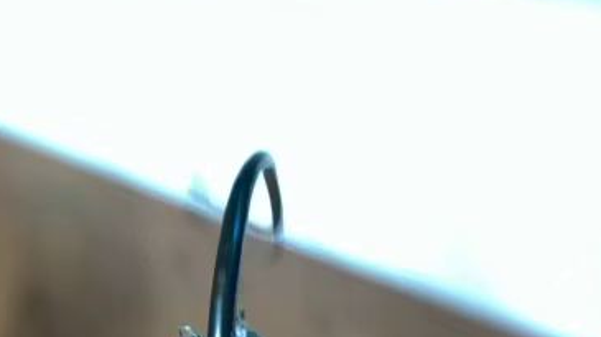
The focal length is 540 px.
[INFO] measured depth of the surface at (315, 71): 568 mm
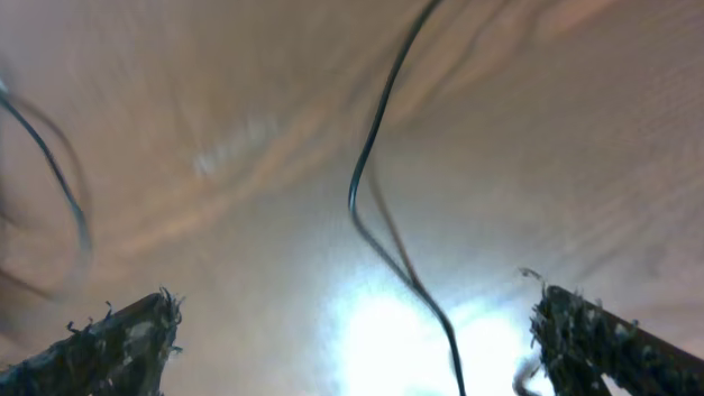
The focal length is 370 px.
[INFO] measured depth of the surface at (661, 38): 219 mm
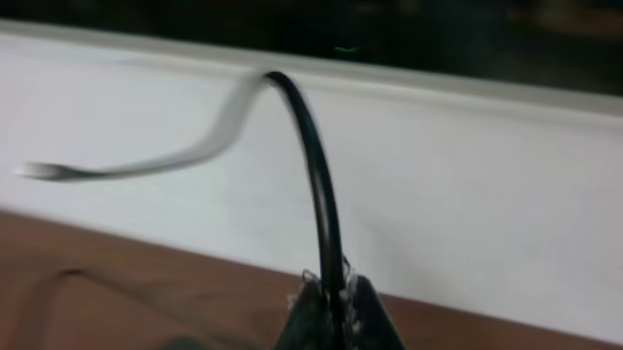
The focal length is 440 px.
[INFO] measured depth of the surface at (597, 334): 662 mm
